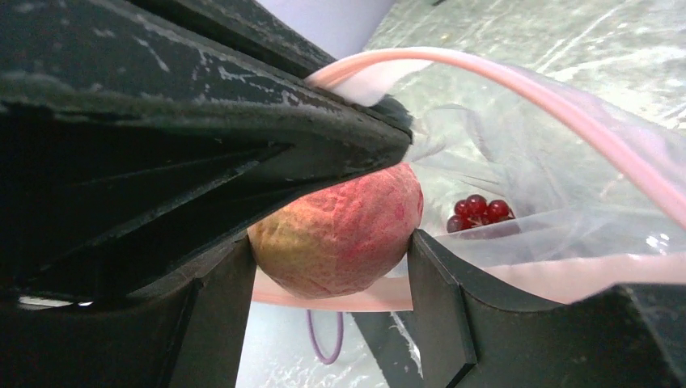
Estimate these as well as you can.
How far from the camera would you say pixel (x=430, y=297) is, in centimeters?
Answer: 7.9 centimeters.
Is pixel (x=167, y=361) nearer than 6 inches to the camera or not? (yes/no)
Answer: Yes.
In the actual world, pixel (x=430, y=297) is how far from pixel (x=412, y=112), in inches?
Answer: 18.5 inches.
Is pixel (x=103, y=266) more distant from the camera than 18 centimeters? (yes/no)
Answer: No.
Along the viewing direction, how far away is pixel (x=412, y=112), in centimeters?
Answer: 52.1 centimeters.
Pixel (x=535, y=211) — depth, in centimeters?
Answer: 33.8 centimeters.
